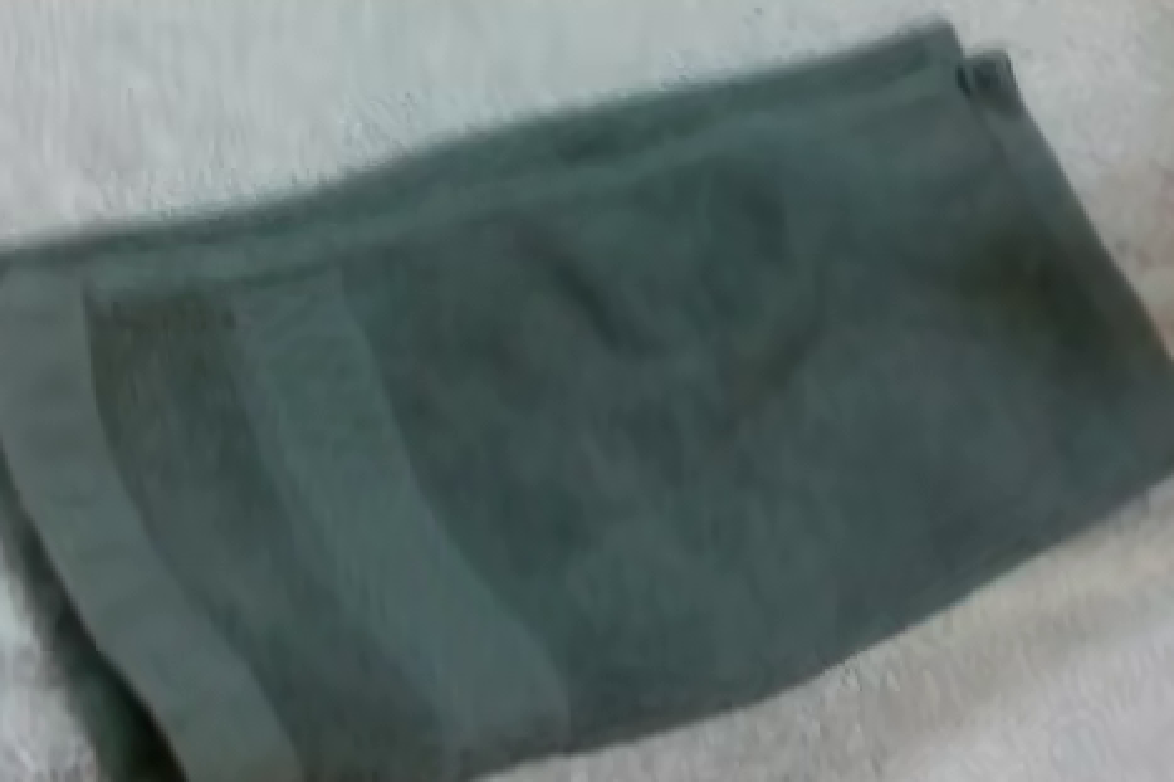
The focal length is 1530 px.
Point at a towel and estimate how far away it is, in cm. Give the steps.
Position in the image: (592, 453)
Edges: (503, 130), (653, 730)
Size in the image = √((653 - 503)² + (730 - 130)²) = 618 px
Actual size ≈ 14.8 cm
Depth = focal length · actual size / size in the image = 1530 · 14.8 / 618 = 36.6 cm
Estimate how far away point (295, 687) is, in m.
0.31
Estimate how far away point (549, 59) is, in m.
0.38
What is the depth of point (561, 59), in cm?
38.3
